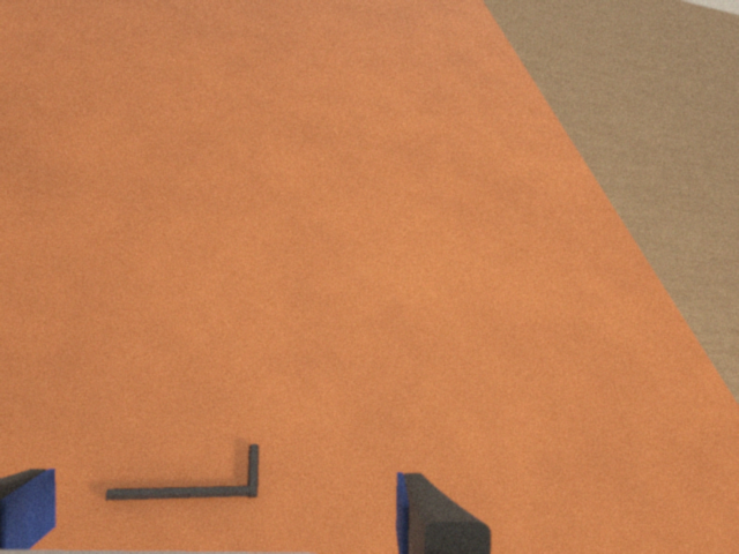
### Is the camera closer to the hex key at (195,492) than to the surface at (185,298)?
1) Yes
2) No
1

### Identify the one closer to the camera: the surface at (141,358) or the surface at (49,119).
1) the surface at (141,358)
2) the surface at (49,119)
1

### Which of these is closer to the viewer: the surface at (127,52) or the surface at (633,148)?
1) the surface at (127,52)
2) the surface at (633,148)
1

